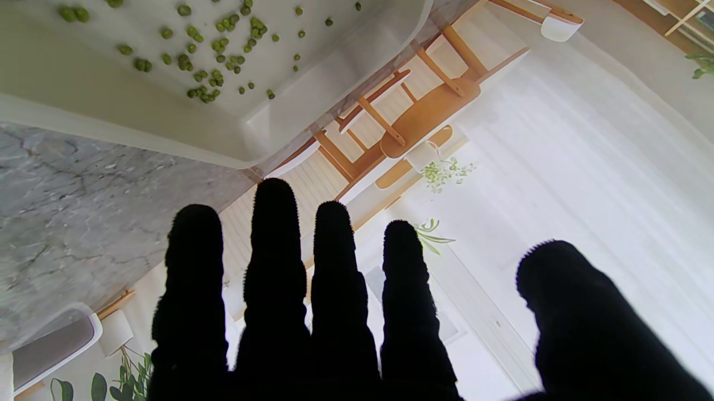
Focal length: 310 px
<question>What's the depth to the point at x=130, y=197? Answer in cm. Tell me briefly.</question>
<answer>29.6 centimeters, roughly.</answer>
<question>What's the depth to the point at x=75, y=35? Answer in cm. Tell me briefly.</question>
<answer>13.5 centimeters, roughly.</answer>
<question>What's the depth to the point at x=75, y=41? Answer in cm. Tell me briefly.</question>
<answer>13.6 centimeters, roughly.</answer>
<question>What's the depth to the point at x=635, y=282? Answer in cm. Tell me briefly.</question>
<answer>38.7 centimeters, roughly.</answer>
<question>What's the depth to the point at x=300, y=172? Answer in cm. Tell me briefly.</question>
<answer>54.8 centimeters, roughly.</answer>
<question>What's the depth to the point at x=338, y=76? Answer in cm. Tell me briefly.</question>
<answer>30.5 centimeters, roughly.</answer>
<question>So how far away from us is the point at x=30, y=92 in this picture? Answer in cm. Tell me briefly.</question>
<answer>About 10.3 centimeters from the camera.</answer>
